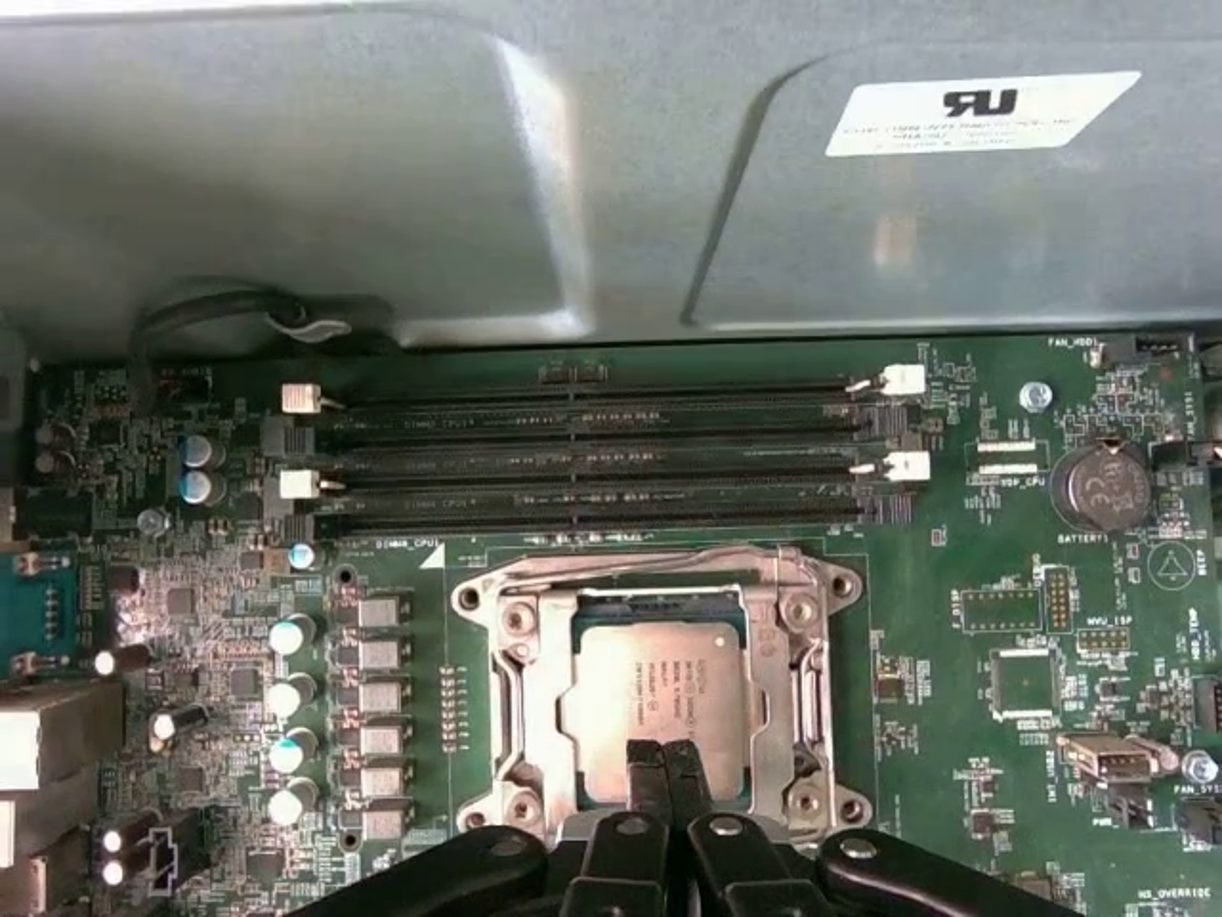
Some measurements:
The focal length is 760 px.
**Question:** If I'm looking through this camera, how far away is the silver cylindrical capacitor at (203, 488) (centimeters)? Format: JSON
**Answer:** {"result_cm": 18.6}

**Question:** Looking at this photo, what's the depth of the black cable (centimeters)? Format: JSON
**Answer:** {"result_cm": 16.4}

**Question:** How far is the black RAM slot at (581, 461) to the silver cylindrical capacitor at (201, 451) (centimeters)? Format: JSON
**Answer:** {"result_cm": 9.4}

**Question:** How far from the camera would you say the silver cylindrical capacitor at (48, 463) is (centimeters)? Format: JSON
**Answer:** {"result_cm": 19.0}

